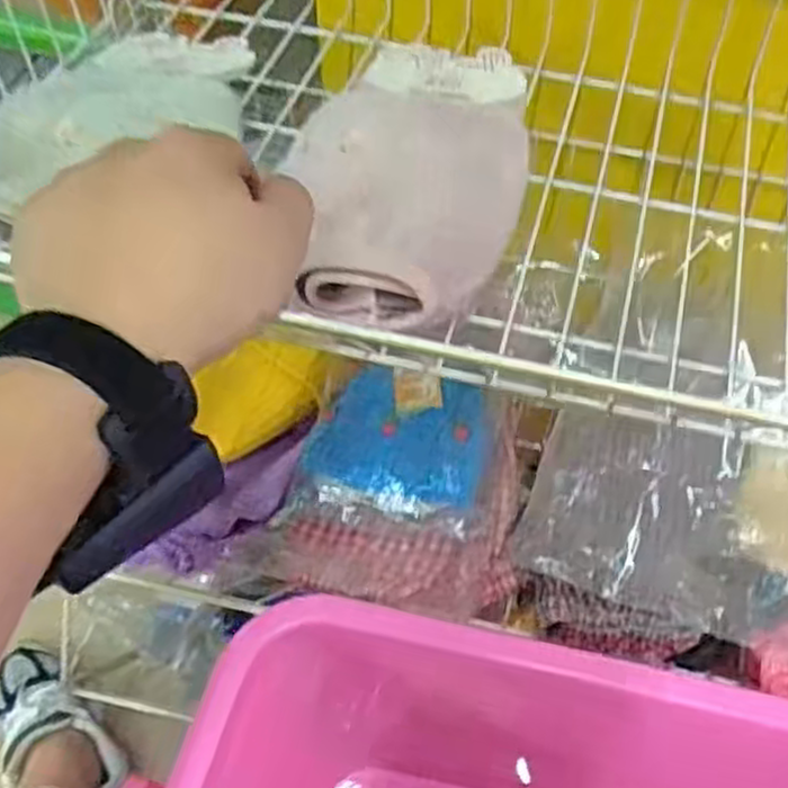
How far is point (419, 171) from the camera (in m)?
0.502
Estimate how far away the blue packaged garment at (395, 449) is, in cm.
72.6
